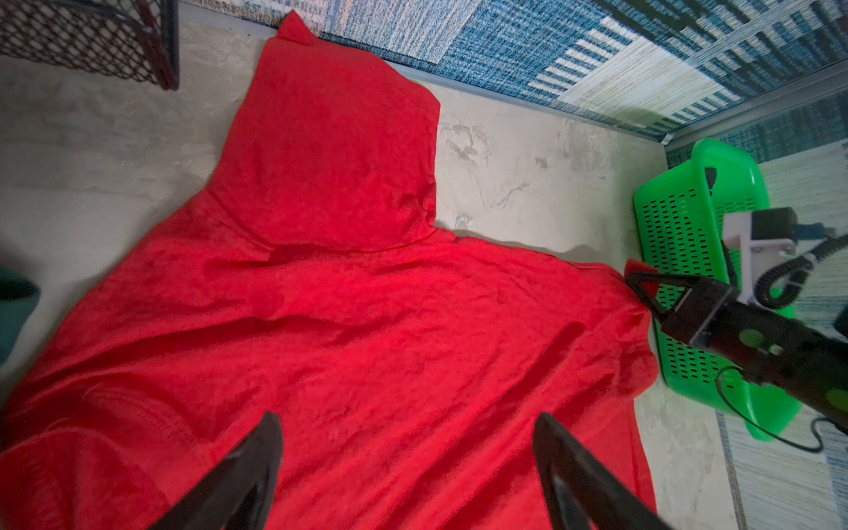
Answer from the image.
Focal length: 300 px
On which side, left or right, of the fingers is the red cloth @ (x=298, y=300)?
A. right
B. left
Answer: B
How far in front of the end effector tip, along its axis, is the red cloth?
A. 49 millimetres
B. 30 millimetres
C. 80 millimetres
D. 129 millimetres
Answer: D
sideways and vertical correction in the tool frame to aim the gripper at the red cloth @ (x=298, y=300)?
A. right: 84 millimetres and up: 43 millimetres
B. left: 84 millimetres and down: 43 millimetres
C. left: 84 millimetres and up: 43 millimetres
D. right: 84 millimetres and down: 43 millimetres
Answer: B
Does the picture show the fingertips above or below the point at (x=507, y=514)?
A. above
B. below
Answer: A
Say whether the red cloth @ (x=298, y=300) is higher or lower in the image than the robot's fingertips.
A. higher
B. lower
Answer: A
